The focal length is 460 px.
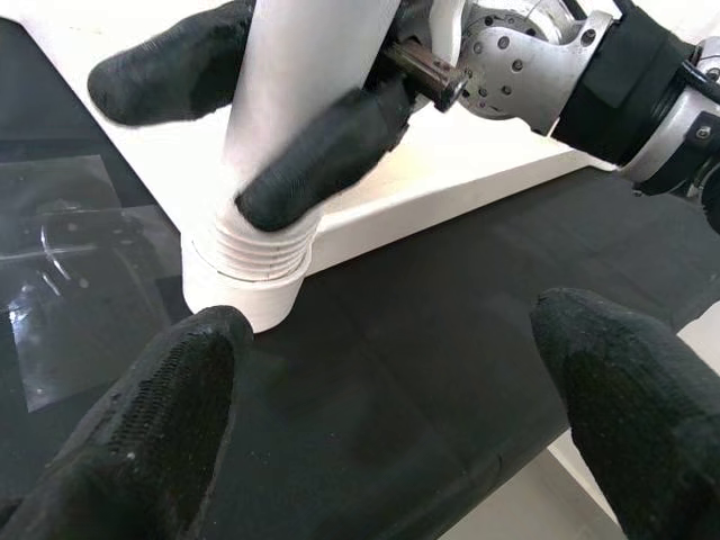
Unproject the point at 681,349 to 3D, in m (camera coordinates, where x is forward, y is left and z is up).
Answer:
(0.069, -0.048, -0.012)

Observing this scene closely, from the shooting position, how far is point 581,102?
20.8 cm

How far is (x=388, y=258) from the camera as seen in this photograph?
33.0 cm

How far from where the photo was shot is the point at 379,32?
13.0 centimetres

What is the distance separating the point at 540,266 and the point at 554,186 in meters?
0.135

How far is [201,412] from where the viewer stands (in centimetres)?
7.4

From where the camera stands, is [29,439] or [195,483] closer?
[195,483]

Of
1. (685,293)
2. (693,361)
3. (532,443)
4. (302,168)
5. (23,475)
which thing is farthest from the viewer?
(685,293)

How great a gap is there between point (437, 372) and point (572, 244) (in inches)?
8.49

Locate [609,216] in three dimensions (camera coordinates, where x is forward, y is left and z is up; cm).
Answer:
(45.9, -24.7, 5.7)

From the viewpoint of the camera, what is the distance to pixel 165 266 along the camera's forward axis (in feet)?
0.895

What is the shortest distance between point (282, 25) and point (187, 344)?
0.091 metres

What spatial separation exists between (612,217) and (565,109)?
0.951 feet

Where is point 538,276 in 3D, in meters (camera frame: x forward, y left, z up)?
(0.371, -0.142, -0.003)

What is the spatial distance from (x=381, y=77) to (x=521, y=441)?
21.5 cm

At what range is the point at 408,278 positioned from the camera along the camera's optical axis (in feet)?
1.059

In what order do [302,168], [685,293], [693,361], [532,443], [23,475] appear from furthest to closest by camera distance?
1. [685,293]
2. [532,443]
3. [23,475]
4. [302,168]
5. [693,361]

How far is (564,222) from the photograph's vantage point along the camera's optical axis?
433 millimetres

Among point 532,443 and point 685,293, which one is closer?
point 532,443

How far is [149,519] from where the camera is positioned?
6.1 centimetres

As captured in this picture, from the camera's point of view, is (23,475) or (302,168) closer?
(302,168)

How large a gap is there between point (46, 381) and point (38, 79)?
0.279 m

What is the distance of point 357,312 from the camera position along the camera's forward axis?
0.289 m
